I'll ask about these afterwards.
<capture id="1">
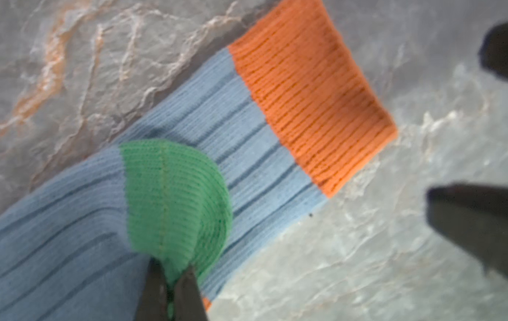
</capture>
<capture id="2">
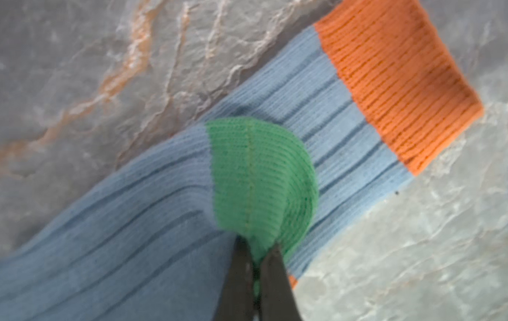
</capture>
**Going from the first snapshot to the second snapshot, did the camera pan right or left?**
left

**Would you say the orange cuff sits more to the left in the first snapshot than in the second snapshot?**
yes

